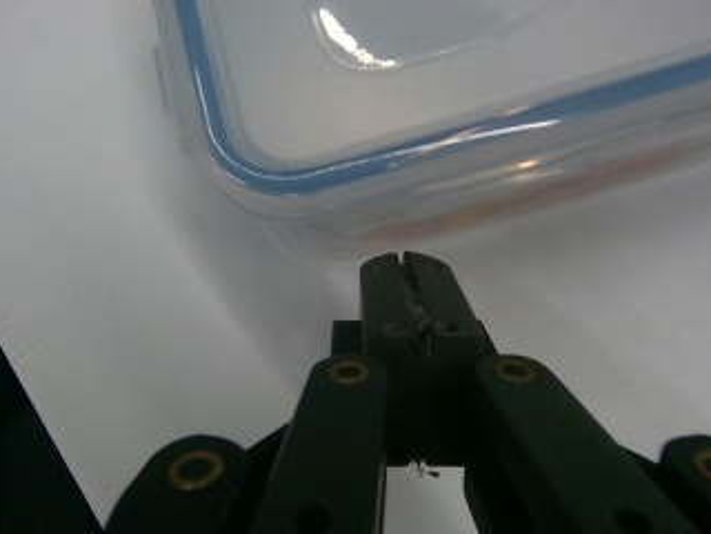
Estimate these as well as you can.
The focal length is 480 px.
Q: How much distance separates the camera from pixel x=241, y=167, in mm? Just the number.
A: 162
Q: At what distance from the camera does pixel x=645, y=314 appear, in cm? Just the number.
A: 15
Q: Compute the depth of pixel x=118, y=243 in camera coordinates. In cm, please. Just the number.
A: 16
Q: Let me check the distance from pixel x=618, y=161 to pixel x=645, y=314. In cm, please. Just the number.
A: 5
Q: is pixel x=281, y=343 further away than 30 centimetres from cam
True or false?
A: false
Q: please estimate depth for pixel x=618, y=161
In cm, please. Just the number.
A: 16
